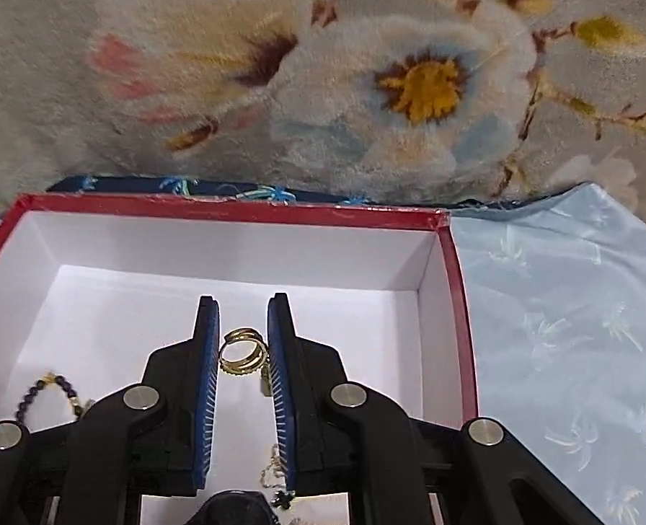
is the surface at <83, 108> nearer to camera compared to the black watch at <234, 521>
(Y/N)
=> N.
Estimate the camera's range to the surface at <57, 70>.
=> 29.4 centimeters.
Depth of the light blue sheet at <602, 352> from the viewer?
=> 33.1 centimeters.
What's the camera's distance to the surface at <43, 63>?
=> 28.7 centimeters.
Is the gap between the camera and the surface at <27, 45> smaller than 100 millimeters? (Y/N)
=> N.
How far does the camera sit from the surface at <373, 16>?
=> 27.1 centimeters.
